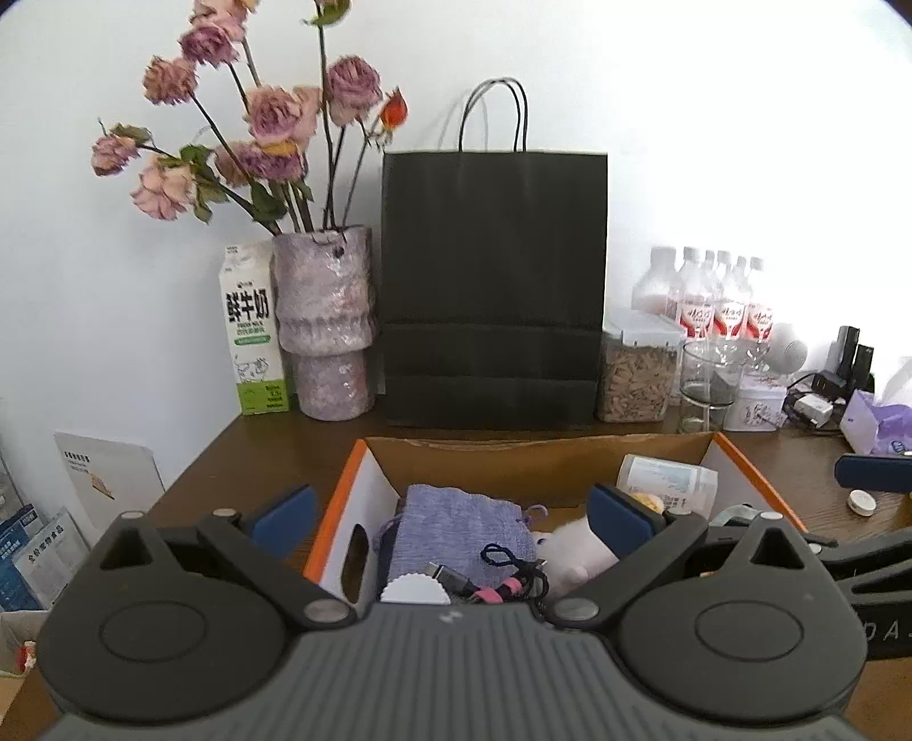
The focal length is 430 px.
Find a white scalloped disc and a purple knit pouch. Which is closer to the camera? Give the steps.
White scalloped disc: pixel (412, 590), depth ≈ 22.3 cm
Purple knit pouch: pixel (461, 526), depth ≈ 28.5 cm
Comparison: 22.3 < 28.5
Answer: white scalloped disc
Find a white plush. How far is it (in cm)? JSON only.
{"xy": [576, 556], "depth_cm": 25.3}
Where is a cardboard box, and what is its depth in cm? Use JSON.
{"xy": [337, 513], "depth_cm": 26.6}
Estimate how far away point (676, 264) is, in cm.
52.5
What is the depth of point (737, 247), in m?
0.51
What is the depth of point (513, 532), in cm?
28.5
